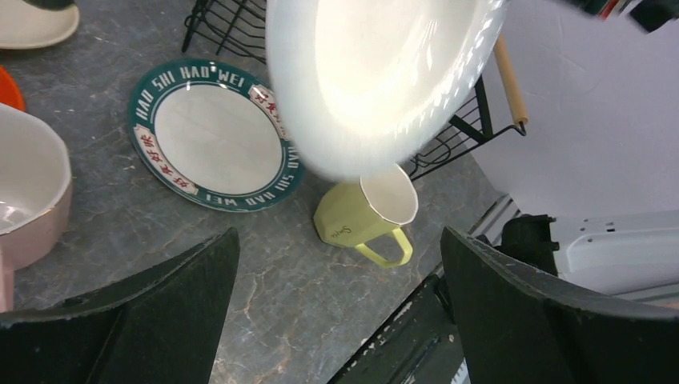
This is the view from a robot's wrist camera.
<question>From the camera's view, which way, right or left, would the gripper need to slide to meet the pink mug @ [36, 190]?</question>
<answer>Left.</answer>
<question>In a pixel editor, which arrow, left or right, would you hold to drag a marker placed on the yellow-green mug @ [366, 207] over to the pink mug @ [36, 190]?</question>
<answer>Left.</answer>
